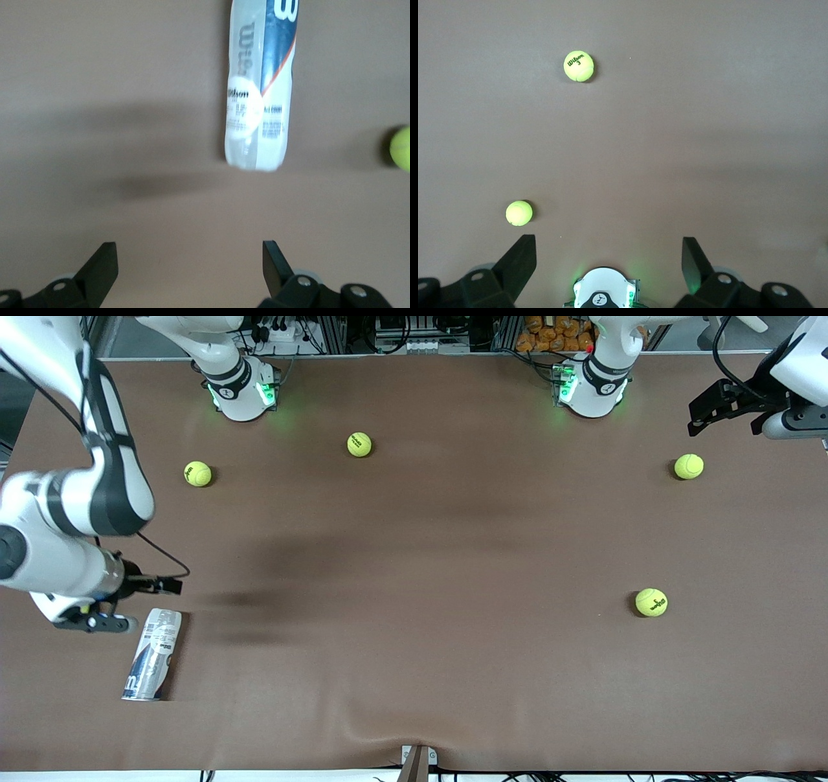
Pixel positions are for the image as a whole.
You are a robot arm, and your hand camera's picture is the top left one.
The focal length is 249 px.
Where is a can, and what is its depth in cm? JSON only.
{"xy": [260, 83], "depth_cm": 25.1}
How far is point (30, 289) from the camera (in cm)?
36.2
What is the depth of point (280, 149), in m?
0.27
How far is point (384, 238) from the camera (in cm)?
38.9
